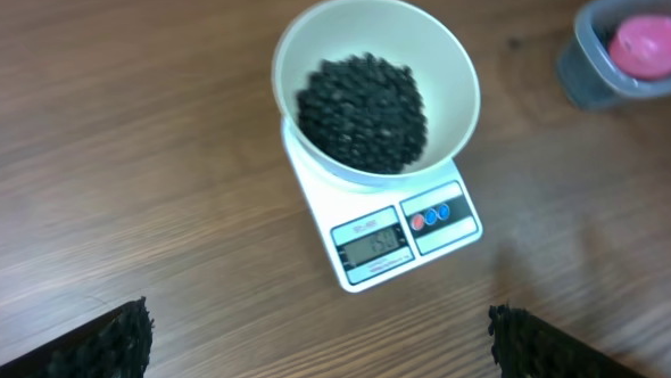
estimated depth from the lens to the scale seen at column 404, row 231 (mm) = 350
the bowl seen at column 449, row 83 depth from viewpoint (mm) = 338
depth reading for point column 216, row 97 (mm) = 385
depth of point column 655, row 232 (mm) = 408
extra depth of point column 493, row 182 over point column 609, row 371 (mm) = 336
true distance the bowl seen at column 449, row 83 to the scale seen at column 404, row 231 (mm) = 142
